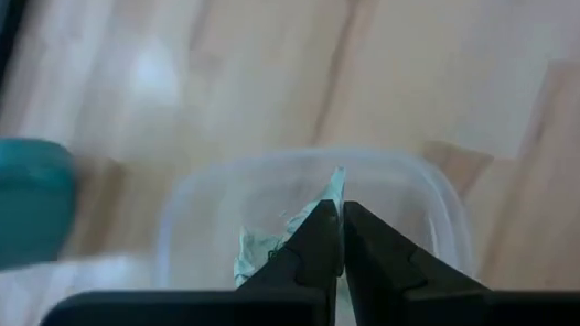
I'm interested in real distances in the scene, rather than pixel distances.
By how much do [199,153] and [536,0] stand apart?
8.04 inches

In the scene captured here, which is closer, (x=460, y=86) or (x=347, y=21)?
(x=460, y=86)

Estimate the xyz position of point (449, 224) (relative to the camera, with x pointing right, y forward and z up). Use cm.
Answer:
(7.5, 16.4, -2.9)

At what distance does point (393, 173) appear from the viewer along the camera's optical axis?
0.179 metres

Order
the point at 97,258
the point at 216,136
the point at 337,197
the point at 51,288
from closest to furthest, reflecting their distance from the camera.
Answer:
the point at 337,197, the point at 216,136, the point at 97,258, the point at 51,288

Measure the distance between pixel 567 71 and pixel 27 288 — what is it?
410mm

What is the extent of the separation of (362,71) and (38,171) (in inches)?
8.81

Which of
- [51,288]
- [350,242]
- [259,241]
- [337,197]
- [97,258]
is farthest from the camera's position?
[51,288]

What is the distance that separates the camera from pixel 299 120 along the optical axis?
0.679 ft

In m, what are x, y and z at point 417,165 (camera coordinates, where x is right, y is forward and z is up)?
(0.063, 0.173, -0.001)

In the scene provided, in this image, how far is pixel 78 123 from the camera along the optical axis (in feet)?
0.998

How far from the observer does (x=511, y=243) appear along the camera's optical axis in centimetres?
15.2

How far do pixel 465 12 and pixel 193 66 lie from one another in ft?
0.570

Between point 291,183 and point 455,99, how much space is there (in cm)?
9.7

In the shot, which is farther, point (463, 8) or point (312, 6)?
point (312, 6)

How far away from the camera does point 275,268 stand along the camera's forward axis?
0.066 m

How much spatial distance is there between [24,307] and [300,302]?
1.228 feet

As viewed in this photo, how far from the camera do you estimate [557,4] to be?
0.493ft

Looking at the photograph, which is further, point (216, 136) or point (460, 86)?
point (216, 136)

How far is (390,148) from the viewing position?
0.592ft

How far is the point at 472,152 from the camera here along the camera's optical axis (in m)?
0.162

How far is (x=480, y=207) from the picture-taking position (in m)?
0.158

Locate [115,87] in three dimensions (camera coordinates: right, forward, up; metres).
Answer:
(-0.138, 0.287, 0.060)
